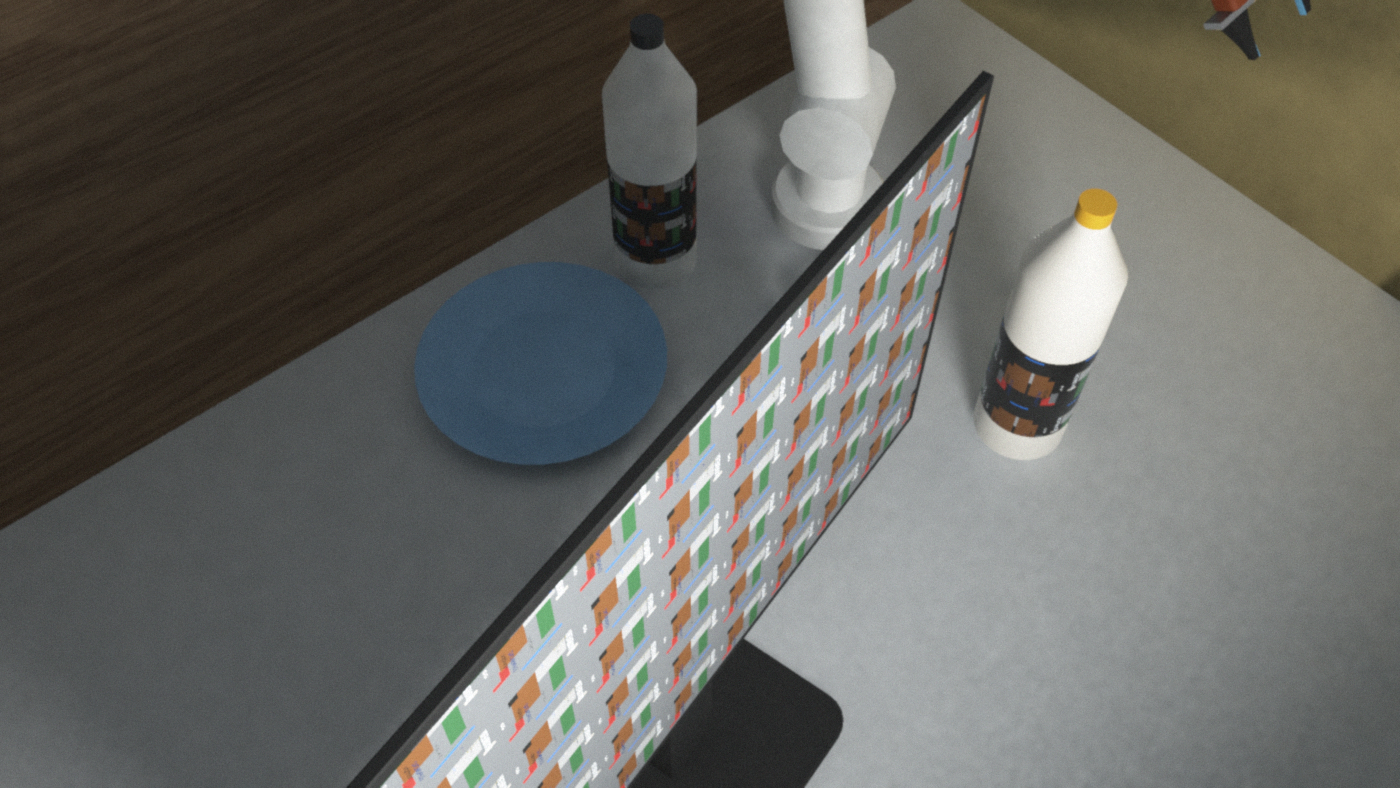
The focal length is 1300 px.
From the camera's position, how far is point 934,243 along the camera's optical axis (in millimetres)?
875

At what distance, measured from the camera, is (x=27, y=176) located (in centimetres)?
120.5

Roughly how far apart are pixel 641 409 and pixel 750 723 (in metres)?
0.328

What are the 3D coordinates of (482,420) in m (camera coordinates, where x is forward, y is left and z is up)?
(1.271, 0.212, -0.026)

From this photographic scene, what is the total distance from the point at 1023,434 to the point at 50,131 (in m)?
0.939

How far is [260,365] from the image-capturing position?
5.166ft

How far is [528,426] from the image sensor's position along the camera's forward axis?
127.2 cm

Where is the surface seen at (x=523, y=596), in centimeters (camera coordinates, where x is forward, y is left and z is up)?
(59.4, 8.0, -9.2)

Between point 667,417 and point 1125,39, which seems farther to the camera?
point 1125,39

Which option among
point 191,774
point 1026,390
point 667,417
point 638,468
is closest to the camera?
point 638,468

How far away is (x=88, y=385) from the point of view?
1417 millimetres

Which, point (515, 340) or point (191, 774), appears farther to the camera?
point (515, 340)

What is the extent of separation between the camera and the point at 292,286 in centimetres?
152.3

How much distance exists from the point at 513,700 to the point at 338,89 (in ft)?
3.043

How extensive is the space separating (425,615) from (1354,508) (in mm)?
867

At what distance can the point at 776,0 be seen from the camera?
5.830ft

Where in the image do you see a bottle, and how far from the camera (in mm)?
(652,160), 1223 mm

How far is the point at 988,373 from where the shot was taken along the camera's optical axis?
1.216 metres
